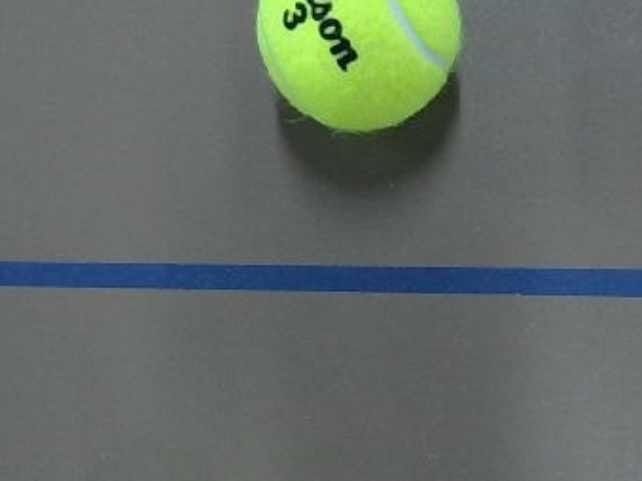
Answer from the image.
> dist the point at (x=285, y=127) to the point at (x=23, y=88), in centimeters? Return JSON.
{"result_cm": 10.9}
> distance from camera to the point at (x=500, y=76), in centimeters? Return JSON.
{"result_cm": 32.4}
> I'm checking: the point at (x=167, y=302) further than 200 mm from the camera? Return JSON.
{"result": true}
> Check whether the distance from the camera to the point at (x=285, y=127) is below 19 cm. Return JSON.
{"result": false}
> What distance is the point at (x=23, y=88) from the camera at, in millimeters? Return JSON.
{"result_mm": 364}
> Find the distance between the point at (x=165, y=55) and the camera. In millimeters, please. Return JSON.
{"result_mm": 352}
